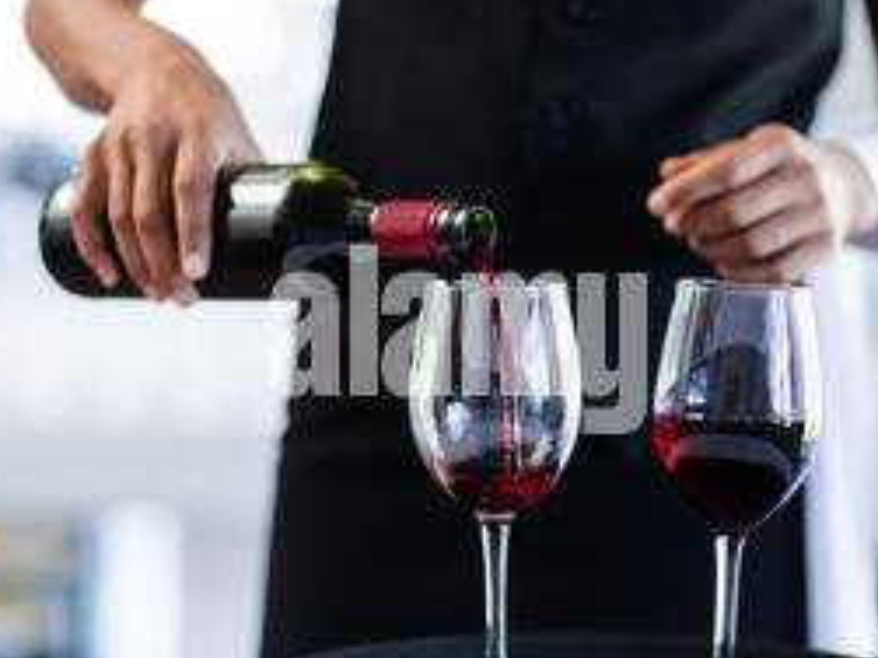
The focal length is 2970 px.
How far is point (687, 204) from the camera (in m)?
1.48
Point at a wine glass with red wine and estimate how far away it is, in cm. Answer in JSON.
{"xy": [736, 453], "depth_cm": 129.9}
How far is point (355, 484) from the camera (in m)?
1.69
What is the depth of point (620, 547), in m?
1.66
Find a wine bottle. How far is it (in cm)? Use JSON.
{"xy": [285, 229], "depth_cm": 150.8}
